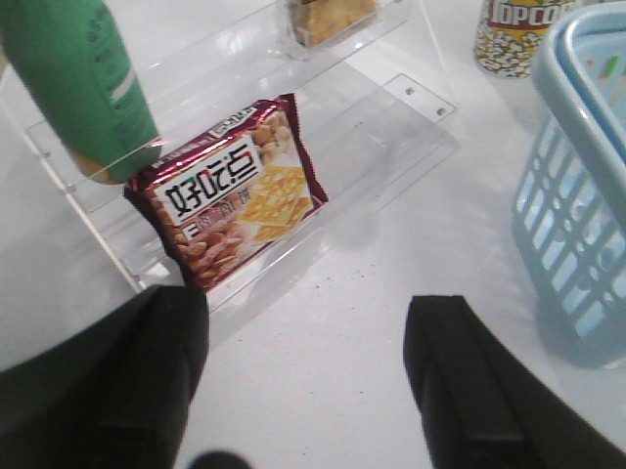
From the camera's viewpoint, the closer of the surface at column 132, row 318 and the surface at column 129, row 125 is the surface at column 132, row 318.
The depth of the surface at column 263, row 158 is 0.375m.
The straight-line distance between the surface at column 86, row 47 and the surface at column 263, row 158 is 0.144m.
